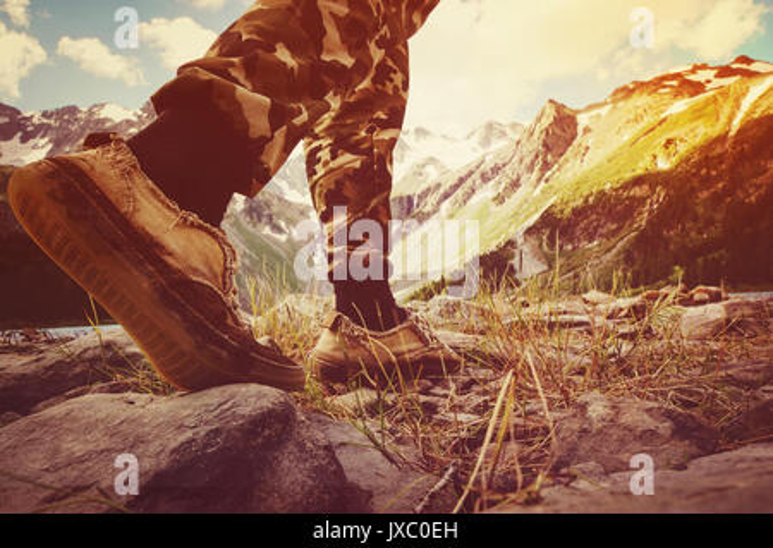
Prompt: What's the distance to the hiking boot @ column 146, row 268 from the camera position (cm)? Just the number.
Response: 36.7

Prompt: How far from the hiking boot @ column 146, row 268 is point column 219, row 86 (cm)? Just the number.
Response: 15.0

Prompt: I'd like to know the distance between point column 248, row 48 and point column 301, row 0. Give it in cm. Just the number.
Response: 6.8

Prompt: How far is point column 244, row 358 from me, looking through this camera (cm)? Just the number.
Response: 40.3

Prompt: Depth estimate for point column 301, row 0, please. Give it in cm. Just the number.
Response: 40.8

